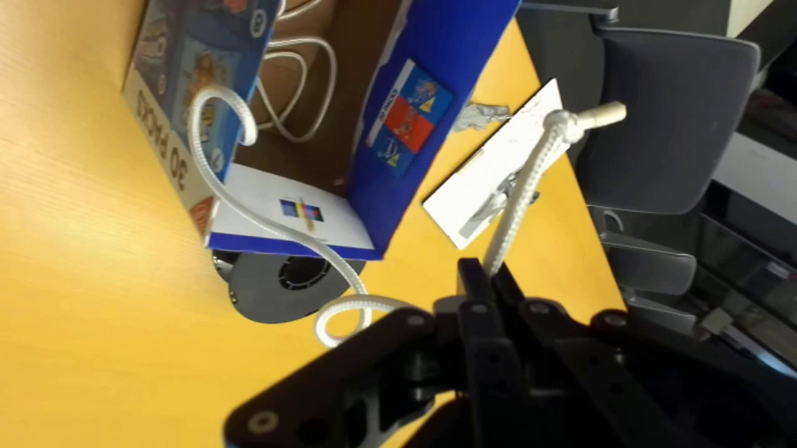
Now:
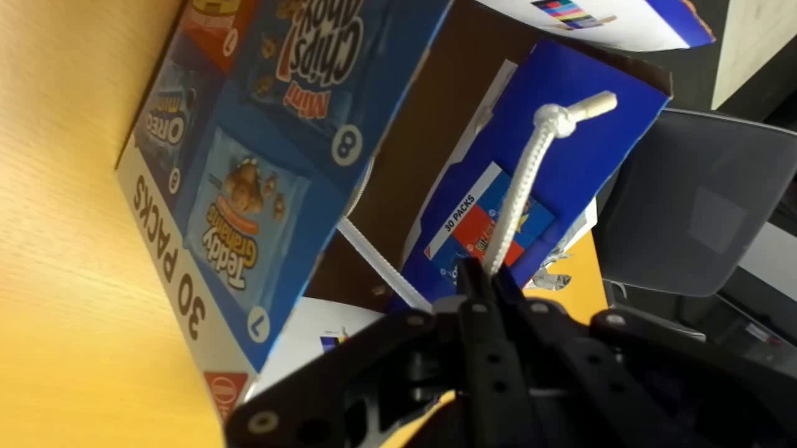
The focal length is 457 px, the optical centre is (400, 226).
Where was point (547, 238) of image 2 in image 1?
[449, 113]
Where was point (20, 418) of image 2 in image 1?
[72, 305]
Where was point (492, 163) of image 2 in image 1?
[408, 59]
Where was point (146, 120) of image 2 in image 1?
[141, 46]
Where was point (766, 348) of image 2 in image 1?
[789, 287]
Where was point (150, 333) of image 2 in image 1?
[166, 237]
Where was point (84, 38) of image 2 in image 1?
out of view
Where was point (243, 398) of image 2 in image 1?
[212, 217]
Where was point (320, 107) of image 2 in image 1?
[243, 2]
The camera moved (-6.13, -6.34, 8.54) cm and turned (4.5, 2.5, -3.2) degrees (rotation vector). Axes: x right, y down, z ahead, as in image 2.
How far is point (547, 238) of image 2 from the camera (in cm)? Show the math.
Match in image 1: (449, 113)
Lens distortion: small
Without the rotation = (449, 113) rotated by (-4.5, -2.5, 3.2) degrees = (433, 153)
Disparity in x = 433 - 547 = -114 px
Pixels from centre = 433 - 400 = 33 px
Depth = (focal length · move right - pixels from centre · move ahead) / disparity = (457 · (-6.13) - 33 · 8.54) / (-114) = (-2801.41 - 281.82) / (-114) = -3083.23 / (-114) = 27.0 cm
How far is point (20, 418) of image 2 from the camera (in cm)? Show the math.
Match in image 1: (72, 305)
Lens distortion: small
Without the rotation = (72, 305) rotated by (-4.5, -2.5, 3.2) degrees = (30, 326)
Disparity in y = 326 - 418 = -92 px
Pixels from centre = 326 - 226 = 100 px
Depth = (focal length · move down - pixels from centre · move ahead) / disparity = (457 · (-6.34) - 100 · 8.54) / (-92) = (-2897.38 - 854) / (-92) = -3751.38 / (-92) = 40.8 cm
